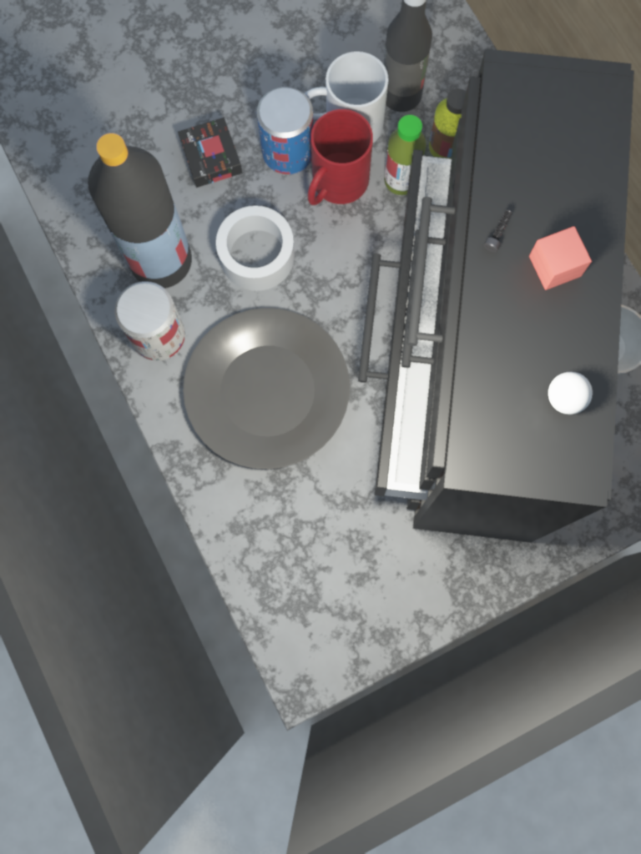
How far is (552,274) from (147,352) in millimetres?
566

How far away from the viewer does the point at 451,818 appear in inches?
72.61

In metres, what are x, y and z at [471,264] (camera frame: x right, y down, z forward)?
(0.151, -0.162, 0.947)

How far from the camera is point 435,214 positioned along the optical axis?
1.222m

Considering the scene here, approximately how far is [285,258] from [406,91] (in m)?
0.296

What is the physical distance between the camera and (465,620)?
120.9 centimetres

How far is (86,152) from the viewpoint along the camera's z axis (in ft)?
4.448

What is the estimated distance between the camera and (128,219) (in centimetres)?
109.3

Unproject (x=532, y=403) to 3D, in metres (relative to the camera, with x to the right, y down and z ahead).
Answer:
(0.204, -0.023, 0.915)

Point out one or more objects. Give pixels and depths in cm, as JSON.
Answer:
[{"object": "ball", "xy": [570, 393], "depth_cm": 87.8}, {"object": "box", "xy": [210, 152], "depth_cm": 132.3}]

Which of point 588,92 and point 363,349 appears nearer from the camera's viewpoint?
point 588,92

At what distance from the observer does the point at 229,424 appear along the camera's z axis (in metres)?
1.261

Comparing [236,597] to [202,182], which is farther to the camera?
[202,182]

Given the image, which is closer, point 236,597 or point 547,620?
point 236,597

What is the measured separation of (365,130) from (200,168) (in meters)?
0.236

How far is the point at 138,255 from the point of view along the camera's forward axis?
1196mm

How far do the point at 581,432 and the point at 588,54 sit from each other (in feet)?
2.846

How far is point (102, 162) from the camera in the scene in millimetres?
1035
